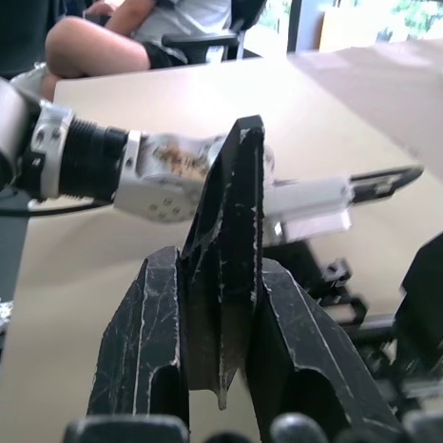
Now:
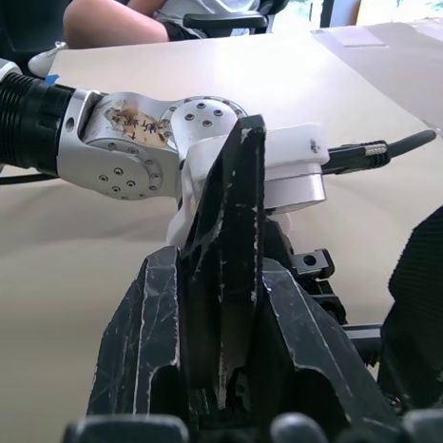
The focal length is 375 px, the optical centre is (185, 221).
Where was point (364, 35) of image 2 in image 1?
[335, 59]
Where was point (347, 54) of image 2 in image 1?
[323, 78]
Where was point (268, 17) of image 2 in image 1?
[240, 33]
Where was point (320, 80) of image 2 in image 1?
[303, 104]
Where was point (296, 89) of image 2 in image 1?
[283, 114]
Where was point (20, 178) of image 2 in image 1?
[63, 211]
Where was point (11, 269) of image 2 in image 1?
[67, 291]
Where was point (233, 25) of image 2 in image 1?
[208, 43]
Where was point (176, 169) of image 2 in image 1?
hidden
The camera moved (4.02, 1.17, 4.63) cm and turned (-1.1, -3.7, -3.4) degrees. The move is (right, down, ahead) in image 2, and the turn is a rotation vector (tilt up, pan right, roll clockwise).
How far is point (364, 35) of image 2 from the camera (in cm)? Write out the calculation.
Match in image 1: (335, 59)
Lens distortion: small
Without the rotation = (335, 59) rotated by (1.1, 3.7, 3.4) degrees = (375, 56)
Parallax in y = 56 - 35 = 21 px
Pixels from centre = 56 - 221 = -165 px
Depth = (focal length * move down - pixels from centre * move ahead) / parallax = (375 * 1.17 - (-165) * 4.63) / 21 = (438.75 - (-763.95)) / 21 = 1202.7 / 21 = 57.3 cm
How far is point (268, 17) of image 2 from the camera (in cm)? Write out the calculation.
Match in image 1: (240, 33)
Lens distortion: small
Without the rotation = (240, 33) rotated by (1.1, 3.7, 3.4) degrees = (277, 26)
Parallax in x = 277 - 268 = 9 px, too small to triangulate
Depth by eye ≈ 127.1 cm
